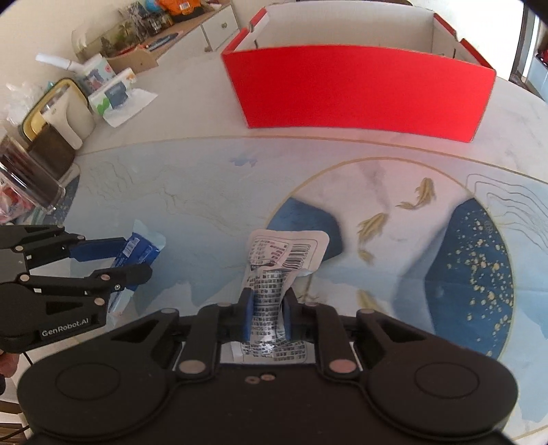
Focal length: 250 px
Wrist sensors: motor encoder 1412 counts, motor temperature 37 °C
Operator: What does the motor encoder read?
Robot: The motor encoder reads 1412 counts.
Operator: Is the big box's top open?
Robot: yes, it's open
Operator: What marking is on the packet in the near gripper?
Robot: barcode-like lines
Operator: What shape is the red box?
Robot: The red box is rectangular.
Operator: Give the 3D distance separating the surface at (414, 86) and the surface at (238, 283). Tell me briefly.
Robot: The straight-line distance between the surface at (414, 86) and the surface at (238, 283) is 23.3 cm.
